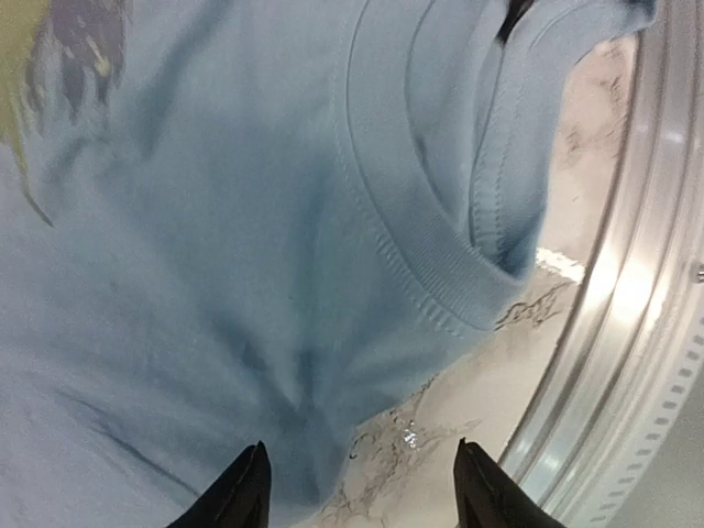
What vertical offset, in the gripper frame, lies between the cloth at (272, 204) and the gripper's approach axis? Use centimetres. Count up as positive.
+5.9
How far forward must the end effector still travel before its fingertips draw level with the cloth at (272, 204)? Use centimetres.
4.8
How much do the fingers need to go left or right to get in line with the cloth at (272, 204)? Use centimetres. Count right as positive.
-2.8
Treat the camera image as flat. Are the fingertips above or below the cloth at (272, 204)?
below
